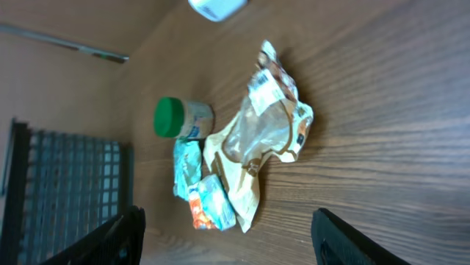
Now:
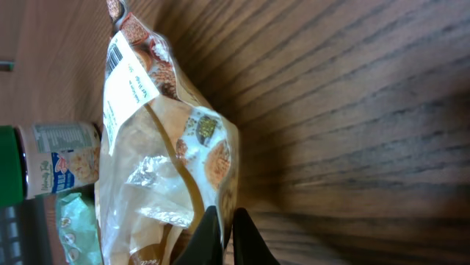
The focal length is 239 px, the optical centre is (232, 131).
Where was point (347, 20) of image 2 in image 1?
[350, 82]
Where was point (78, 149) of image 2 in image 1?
[204, 116]
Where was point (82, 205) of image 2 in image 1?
[197, 148]
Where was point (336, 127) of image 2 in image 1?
[341, 116]
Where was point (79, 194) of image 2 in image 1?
[197, 142]
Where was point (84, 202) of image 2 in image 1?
[198, 147]
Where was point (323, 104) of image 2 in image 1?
[338, 108]
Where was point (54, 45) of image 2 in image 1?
[182, 54]
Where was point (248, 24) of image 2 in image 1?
[315, 75]
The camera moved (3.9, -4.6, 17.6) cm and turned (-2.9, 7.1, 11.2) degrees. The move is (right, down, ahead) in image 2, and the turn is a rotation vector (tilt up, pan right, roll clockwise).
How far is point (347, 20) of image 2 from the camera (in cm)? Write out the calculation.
Same point in image 1: (350, 82)
Lens distortion: small
With the camera's turn undone = (350, 82) rotated by (2.9, -7.1, -11.2) degrees = (304, 54)
Disparity in x = 304 − 347 = -43 px
Pixels from centre = 304 − 232 = 72 px
Depth = (focal length × move right − pixels from centre × move ahead) ÷ disparity = (239 × 3.9 − 72 × 17.6) ÷ (-43) = (932.1 − 1267.2) ÷ (-43) = -335.1 ÷ (-43) = 7.8 cm
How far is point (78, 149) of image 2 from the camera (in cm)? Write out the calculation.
Same point in image 1: (204, 116)
Lens distortion: small
With the camera's turn undone = (204, 116) rotated by (2.9, -7.1, -11.2) degrees = (170, 112)
Disparity in x = 170 − 78 = 92 px
Pixels from centre = 170 − 232 = -62 px
Depth = (focal length × move right − pixels from centre × move ahead) ÷ disparity = (239 × 3.9 − (-62) × 17.6) ÷ 92 = (932.1 − (-1091.2)) ÷ 92 = 2023.3 ÷ 92 = 22.0 cm
